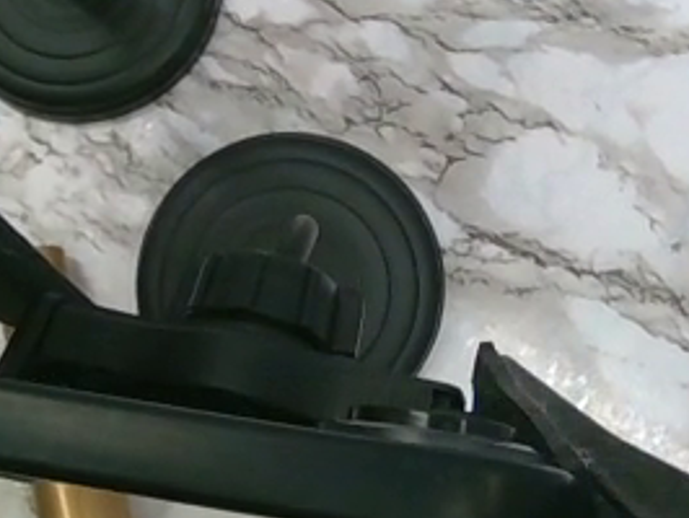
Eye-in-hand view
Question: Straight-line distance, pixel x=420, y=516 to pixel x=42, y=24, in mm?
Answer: 333

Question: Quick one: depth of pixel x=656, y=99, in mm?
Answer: 394

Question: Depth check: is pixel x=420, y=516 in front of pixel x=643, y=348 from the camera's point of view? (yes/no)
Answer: Yes.

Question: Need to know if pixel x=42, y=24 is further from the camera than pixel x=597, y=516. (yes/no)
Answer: Yes.

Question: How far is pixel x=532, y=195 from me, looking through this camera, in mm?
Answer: 391

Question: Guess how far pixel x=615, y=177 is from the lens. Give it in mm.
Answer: 391

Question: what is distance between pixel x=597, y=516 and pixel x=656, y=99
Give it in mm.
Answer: 326

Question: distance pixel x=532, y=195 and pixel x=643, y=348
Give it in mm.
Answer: 69

